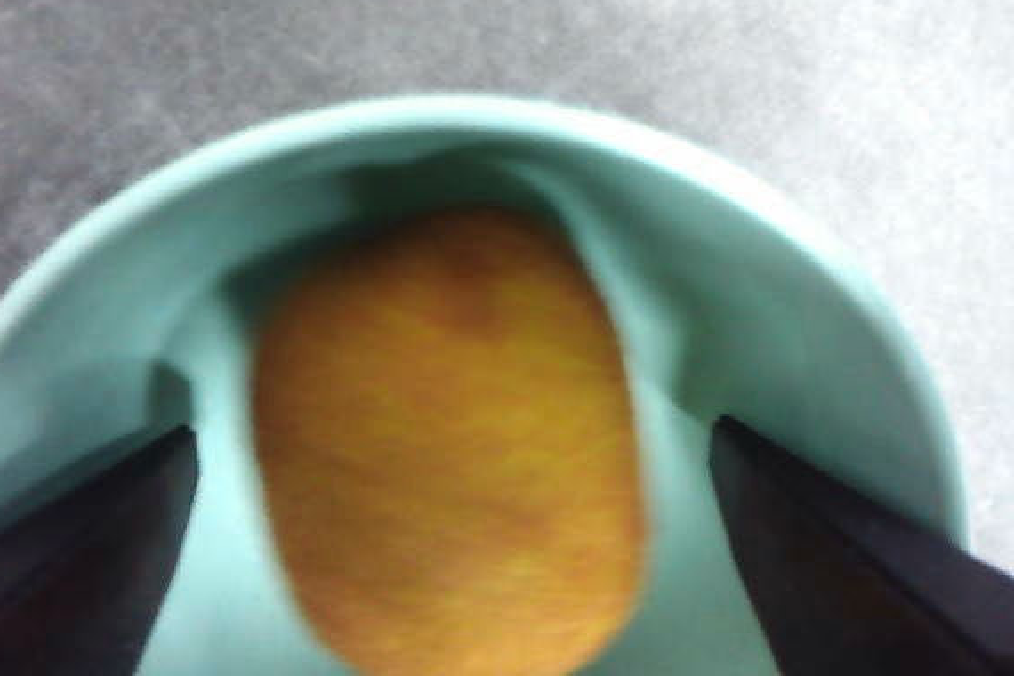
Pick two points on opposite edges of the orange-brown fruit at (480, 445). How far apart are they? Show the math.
Actual size ~ 4.9 cm
Edge pixels: (266, 477), (632, 423)
Size in the image = sqrt((632 - 266)**2 + (477 - 423)**2) = 370 px
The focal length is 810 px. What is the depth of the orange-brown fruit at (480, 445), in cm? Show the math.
Depth = focal length * actual size / size in the image = 810 * 4.9 / 370 = 10.7 cm
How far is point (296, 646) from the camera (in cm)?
13.3
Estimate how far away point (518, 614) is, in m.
0.107
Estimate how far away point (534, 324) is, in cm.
10.5
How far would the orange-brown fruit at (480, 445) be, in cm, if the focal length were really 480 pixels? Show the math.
Depth = focal length * actual size / size in the image = 480 * 4.9 / 370 = 6.4 cm
